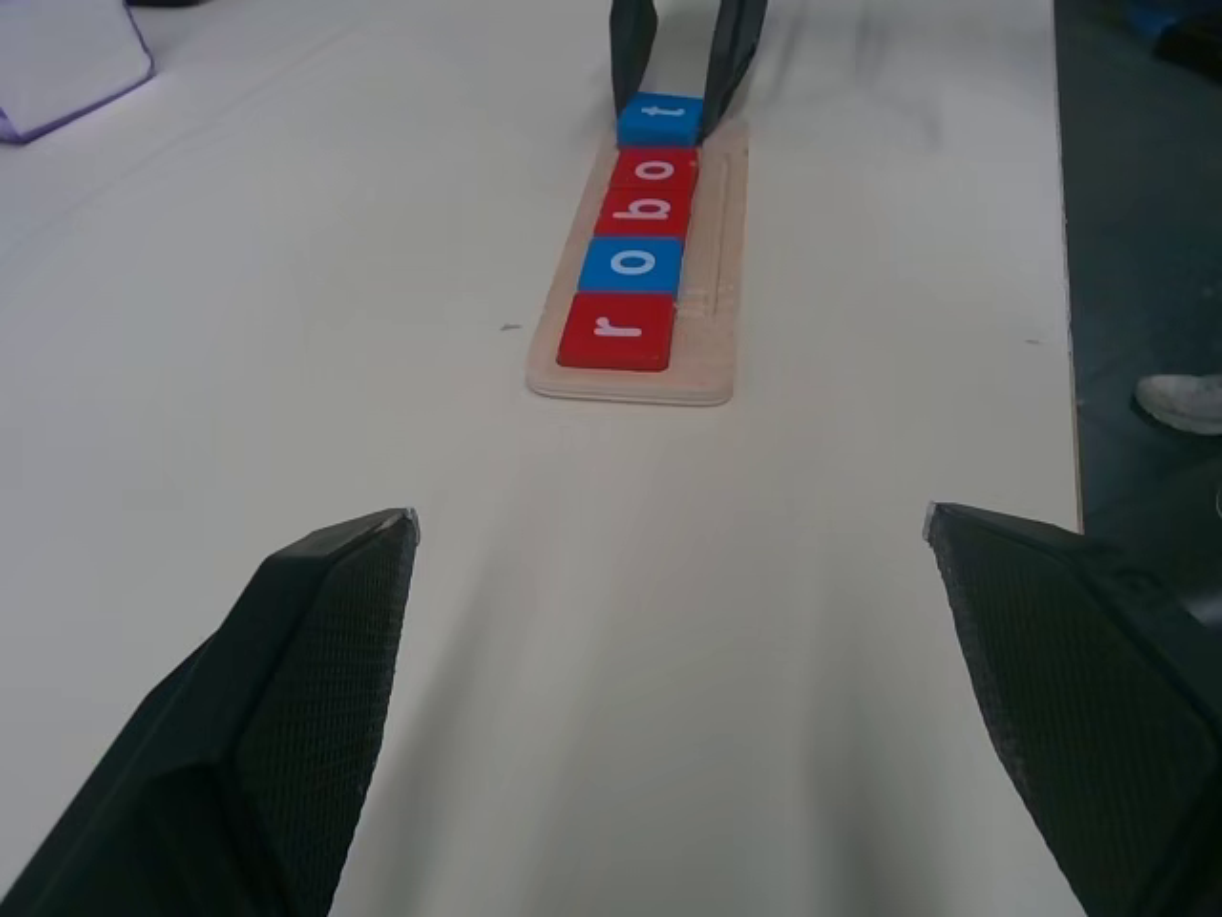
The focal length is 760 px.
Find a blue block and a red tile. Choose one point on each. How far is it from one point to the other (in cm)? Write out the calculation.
Blue block: at (621, 266), depth ≈ 25.6 cm
Red tile: at (613, 329), depth ≈ 23.5 cm
Gap in the image plane ≈ 2.5 cm
Depth gap = 25.6 − 23.5 = 2.1 cm
Straight-line distance = √(gap in the image plane² + depth gap²) = √(2.5² + 2.1²) = 3.3 cm
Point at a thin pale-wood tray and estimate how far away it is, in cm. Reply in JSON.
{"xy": [697, 381], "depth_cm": 22.1}
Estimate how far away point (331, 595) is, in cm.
7.4
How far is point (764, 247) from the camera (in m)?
0.267
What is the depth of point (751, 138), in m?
0.317
